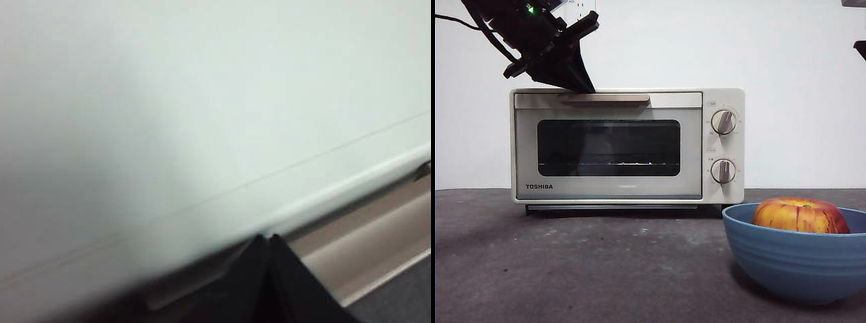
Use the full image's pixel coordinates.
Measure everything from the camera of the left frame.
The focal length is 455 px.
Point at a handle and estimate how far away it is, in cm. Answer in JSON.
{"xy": [392, 233], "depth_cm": 14.2}
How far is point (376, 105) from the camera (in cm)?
15.5
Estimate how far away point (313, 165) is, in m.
0.135
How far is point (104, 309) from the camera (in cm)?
10.8
